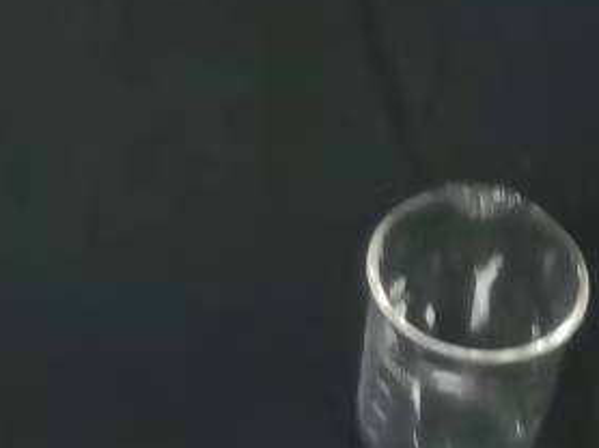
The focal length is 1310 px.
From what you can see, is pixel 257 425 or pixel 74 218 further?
pixel 74 218

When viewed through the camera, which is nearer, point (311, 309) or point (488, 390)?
point (488, 390)

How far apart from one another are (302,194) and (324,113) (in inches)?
1.94

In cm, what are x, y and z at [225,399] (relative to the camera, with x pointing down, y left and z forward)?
(6.5, 2.8, 49.7)

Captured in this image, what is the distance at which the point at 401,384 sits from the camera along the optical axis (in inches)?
16.88

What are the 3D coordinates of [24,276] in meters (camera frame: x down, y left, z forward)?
(0.022, 0.110, 0.527)

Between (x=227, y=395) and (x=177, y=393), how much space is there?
0.061 feet

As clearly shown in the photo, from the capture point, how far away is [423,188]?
1.851 feet

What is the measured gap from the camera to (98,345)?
1.668 ft

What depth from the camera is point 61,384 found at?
1.630ft

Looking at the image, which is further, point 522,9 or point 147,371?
point 522,9

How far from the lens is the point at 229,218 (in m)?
0.550

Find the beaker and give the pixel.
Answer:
(470, 341)

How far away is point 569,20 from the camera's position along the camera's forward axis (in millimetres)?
633

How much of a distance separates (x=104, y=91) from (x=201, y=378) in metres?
0.158

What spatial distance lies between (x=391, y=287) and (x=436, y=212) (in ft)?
0.099

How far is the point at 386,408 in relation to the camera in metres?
0.445

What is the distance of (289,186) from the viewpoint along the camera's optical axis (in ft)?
1.844
